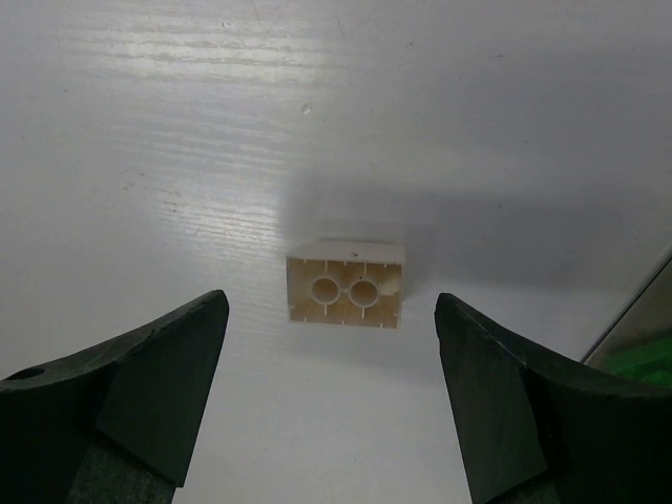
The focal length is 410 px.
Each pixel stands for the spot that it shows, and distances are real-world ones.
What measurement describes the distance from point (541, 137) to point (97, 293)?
21.5 centimetres

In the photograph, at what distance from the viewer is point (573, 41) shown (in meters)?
0.145

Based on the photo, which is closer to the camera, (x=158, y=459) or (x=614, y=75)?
(x=158, y=459)

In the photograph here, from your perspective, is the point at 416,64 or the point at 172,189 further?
the point at 172,189

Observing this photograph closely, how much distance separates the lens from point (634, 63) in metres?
0.146

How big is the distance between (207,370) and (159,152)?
98mm

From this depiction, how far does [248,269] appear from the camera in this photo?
0.191 m

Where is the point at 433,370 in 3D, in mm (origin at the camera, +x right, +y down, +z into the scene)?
(43, 59, 202)

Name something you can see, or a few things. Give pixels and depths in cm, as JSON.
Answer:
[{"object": "tan lego", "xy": [344, 286], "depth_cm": 16.8}]

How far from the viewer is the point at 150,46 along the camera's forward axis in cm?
15.9

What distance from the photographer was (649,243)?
0.168 metres

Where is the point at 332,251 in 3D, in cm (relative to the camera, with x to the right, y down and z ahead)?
(-0.5, 0.1, 17.0)

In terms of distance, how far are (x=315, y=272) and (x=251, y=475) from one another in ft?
0.498

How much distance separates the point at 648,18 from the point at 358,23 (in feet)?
0.327

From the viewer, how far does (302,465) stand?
0.770ft

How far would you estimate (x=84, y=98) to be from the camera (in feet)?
0.555

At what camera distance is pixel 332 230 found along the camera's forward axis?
18.0 cm

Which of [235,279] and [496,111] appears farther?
[235,279]
